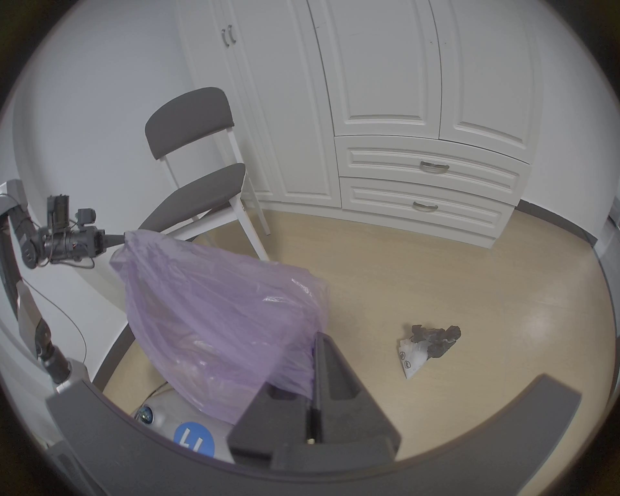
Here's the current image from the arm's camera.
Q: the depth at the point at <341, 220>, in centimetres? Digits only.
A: 93.3
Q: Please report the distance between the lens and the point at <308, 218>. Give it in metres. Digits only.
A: 1.009
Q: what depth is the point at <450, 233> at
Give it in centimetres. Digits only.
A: 64.7
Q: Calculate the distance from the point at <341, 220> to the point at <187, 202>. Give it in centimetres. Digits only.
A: 74.7
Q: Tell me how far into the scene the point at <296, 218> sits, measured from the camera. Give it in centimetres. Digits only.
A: 102.8
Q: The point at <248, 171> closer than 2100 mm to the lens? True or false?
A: true
